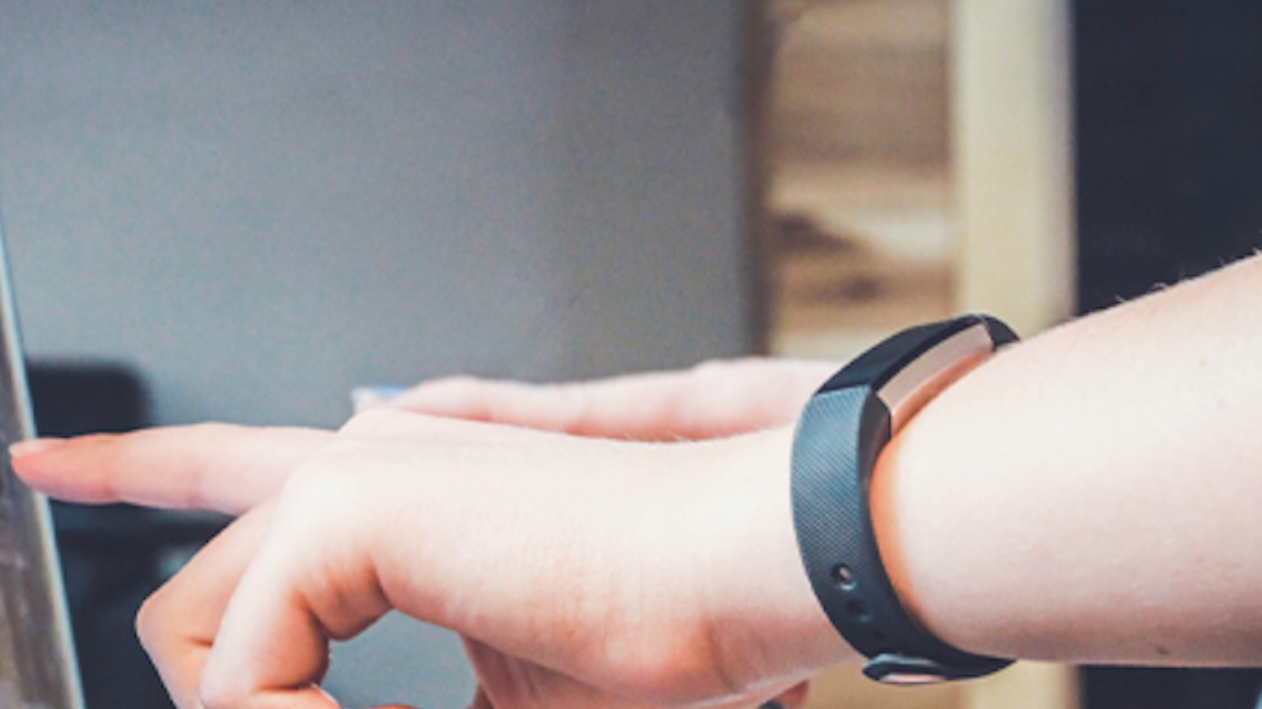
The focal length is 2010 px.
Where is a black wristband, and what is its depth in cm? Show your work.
Position in the image: (850, 503)
Opposite edges: (867, 675), (891, 336)
Apparent size = √((891 − 867)² + (675 − 336)²) = 340 px
Real size ≈ 5.2 cm
Depth = focal length × real size ÷ apparent size = 2010 × 5.2 ÷ 340 = 30.7 cm
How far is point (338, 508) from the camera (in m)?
0.321
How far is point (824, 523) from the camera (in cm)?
30.5
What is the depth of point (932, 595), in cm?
30.8
